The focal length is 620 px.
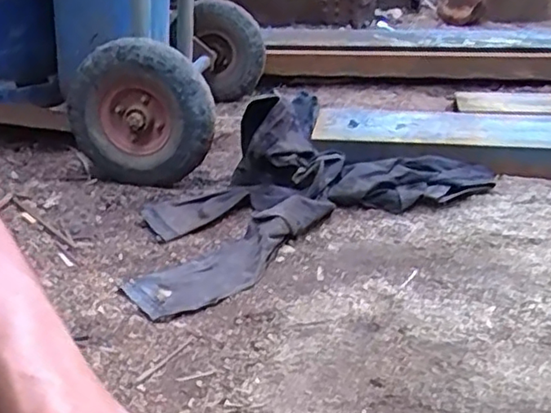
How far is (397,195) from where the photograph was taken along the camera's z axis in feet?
2.977

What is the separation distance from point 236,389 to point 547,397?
0.901ft

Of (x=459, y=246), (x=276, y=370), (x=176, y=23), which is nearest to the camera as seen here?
(x=276, y=370)

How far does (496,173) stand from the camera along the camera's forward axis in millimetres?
971

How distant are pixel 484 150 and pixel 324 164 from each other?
0.262 metres

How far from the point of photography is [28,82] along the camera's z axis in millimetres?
1219

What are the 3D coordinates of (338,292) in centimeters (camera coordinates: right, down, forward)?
(7.3, 10.0, 71.5)

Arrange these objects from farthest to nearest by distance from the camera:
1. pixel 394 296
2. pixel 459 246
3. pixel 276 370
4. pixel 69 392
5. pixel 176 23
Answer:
pixel 176 23 → pixel 459 246 → pixel 394 296 → pixel 276 370 → pixel 69 392

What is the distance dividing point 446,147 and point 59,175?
0.661m

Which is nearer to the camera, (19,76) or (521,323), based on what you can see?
(521,323)

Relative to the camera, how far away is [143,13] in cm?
106.0

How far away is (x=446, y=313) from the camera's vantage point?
2.175ft

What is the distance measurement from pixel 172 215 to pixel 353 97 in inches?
29.71

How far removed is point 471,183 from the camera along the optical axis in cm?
94.6

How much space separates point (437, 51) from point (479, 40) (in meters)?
0.185

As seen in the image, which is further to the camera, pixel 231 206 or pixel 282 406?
pixel 231 206

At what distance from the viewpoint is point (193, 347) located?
63.6 cm

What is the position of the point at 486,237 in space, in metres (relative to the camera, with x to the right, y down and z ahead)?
(0.283, 0.042, 0.826)

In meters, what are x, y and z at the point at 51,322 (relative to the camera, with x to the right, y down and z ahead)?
(-0.109, 0.056, 0.299)

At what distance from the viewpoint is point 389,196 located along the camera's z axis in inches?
35.75

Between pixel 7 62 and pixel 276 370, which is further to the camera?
pixel 7 62

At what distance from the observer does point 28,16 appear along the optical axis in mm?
1150

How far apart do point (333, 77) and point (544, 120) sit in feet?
2.032
